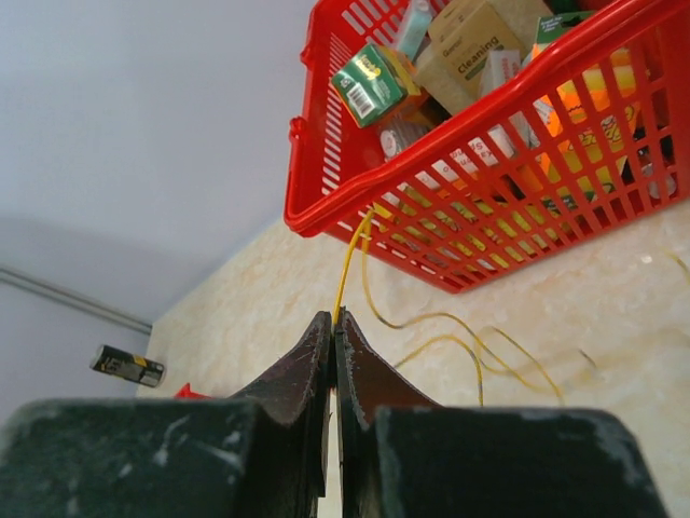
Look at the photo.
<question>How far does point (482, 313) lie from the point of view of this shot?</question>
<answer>47.2 centimeters.</answer>
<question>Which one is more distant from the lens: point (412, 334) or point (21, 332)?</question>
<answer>Point (21, 332).</answer>
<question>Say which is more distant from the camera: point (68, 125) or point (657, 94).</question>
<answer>Point (68, 125).</answer>
